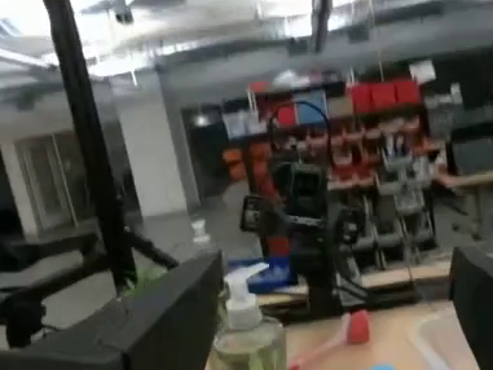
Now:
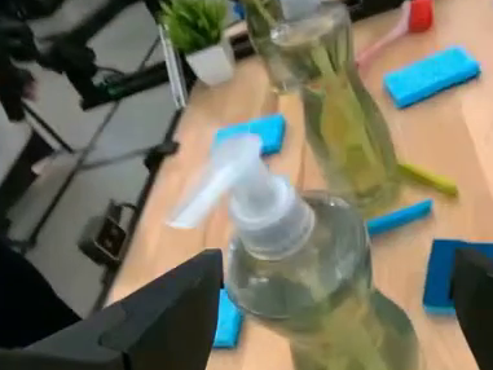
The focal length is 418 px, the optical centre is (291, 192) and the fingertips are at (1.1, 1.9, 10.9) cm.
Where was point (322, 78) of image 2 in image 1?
out of view
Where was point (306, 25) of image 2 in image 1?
[246, 336]
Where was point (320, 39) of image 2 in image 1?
[257, 350]
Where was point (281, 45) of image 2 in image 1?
[220, 351]
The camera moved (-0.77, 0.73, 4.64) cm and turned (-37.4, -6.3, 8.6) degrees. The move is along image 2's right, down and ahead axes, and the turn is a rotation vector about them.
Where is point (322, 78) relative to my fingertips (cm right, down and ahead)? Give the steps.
Same point in image 1: out of view, so can't triangulate
Depth by eye ≈ 32.6 cm
Right of the camera = (x − centre x) × depth ÷ focal length = (322 − 291) × 32.6 ÷ 418 = 2.4 cm
Down from the camera = (y − centre y) × depth ÷ focal length = (78 − 192) × 32.6 ÷ 418 = -8.9 cm
From the fingertips = (right, down, depth) − fingertips = (2.4, -8.9, 32.6) − (1.1, 1.9, 10.9) = (1.3, -10.8, 21.7) cm
Between the fingers? no
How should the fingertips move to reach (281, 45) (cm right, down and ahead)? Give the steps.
Same point in image 1: (220, 351)
Lens distortion: small
Corrected for the turn = (220, 351) rotated by (37.4, 6.3, -8.6) degrees = (272, 73)
Disparity in y = 73 − 45 = 28 px
Pixels from centre = 73 − 192 = -119 px
Depth = (focal length × move down − pixels from centre × move ahead) ÷ disparity = (418 × 0.73 − (-119) × 4.64) ÷ 28 = (305.14 − (-552.16)) ÷ 28 = 857.3 ÷ 28 = 30.6 cm
Right of the camera = (x − centre x) × depth ÷ focal length = (281 − 291) × 30.6 ÷ 418 = -0.7 cm
Down from the camera = (y − centre y) × depth ÷ focal length = (45 − 192) × 30.6 ÷ 418 = -10.8 cm
From the fingertips = (right, down, depth) − fingertips = (-0.7, -10.8, 30.6) − (1.1, 1.9, 10.9) = (-1.8, -12.7, 19.7) cm
Between the fingers? no
